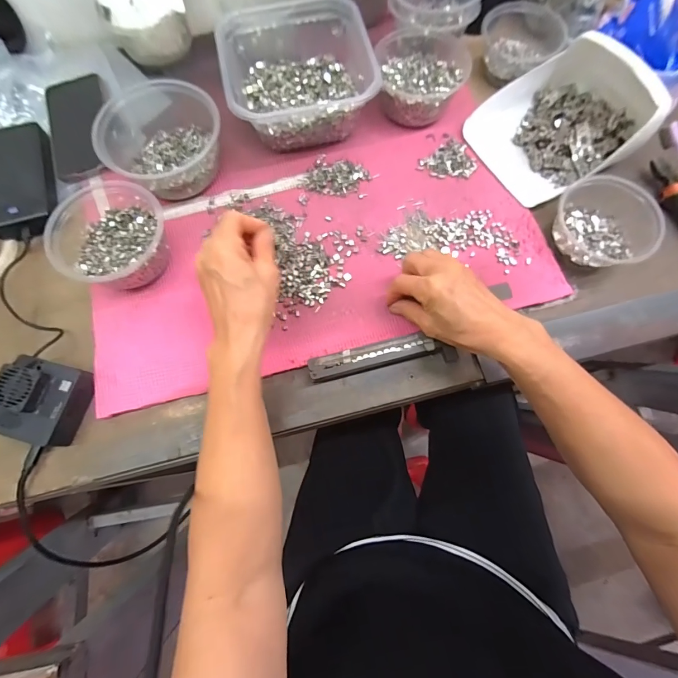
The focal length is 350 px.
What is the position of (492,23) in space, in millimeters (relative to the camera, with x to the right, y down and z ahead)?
(226, -463, 518)

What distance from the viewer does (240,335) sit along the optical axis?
0.295m

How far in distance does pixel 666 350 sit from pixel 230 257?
1382mm

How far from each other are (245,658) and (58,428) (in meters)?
0.268

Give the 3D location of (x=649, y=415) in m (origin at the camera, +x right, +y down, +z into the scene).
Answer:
(0.753, 0.186, 0.856)

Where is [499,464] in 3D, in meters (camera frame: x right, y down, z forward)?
(0.236, 0.185, 0.520)

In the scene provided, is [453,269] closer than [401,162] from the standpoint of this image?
Yes

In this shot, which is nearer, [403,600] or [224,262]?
[224,262]

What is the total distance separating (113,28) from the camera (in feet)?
1.464

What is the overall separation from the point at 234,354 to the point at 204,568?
6.47 inches

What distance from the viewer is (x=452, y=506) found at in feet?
1.749

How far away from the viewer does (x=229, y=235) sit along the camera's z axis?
0.302 meters

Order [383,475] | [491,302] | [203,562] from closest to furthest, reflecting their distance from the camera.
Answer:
[203,562] → [491,302] → [383,475]

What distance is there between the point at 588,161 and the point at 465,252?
19.2 cm

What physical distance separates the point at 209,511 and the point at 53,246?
0.306 m

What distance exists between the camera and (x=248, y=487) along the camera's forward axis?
28.6cm

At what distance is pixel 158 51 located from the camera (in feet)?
1.519

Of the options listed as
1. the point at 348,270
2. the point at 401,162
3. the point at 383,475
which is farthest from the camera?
the point at 383,475

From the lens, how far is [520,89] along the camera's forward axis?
0.443 metres

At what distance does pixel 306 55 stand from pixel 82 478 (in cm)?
57.0

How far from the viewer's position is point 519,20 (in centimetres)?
51.9

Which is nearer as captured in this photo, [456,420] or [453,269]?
[453,269]

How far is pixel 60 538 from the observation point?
2.405 ft
